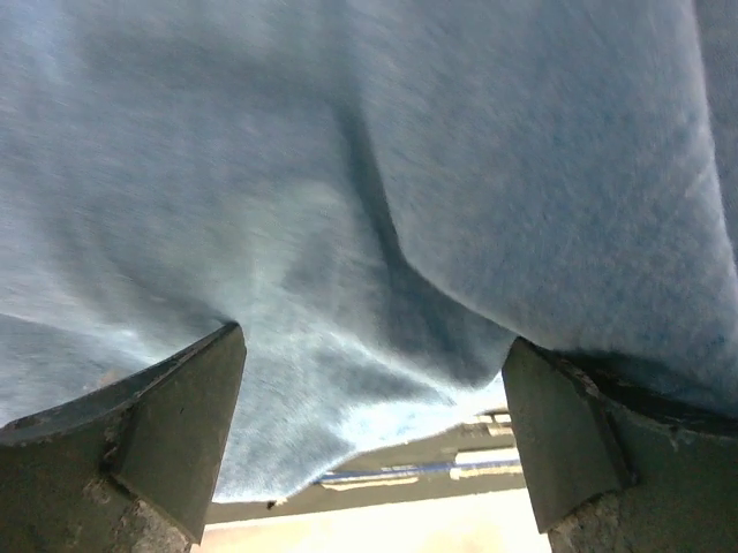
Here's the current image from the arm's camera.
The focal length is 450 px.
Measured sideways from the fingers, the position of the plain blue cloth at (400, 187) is one centimetre right.
